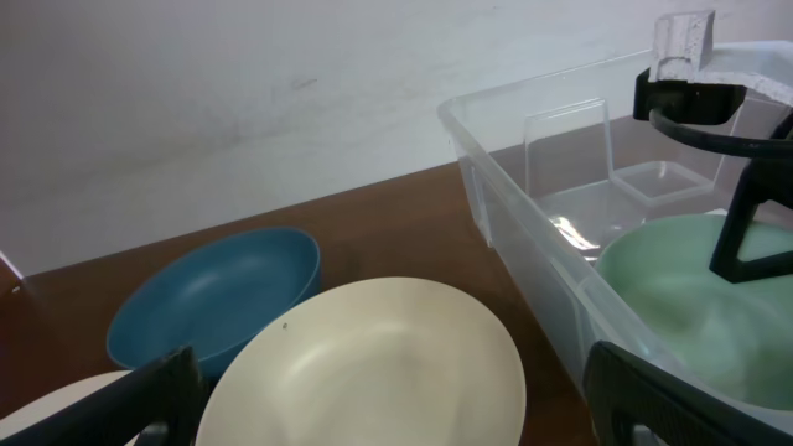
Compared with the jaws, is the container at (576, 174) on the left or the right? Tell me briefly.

Confirmed: right.

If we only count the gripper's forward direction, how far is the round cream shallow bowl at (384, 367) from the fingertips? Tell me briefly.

About 6.3 inches.

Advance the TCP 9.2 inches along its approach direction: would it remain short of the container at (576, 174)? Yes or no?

yes

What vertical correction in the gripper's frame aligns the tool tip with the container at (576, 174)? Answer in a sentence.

The up/down move of the end effector in its own frame that lines it up with the container at (576, 174) is 3.2 inches down.

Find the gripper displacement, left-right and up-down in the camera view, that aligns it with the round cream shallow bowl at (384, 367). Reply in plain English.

Needs 0.4 inches to the left and 6.5 inches down to point at the round cream shallow bowl at (384, 367).

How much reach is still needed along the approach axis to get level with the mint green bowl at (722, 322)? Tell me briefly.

4.8 inches more.

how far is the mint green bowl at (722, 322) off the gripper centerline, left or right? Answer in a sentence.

That's 7.9 inches to the right.

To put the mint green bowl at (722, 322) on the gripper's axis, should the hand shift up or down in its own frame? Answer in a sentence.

In the gripper's own frame, pointing straight at the mint green bowl at (722, 322) requires the gripper to move down.

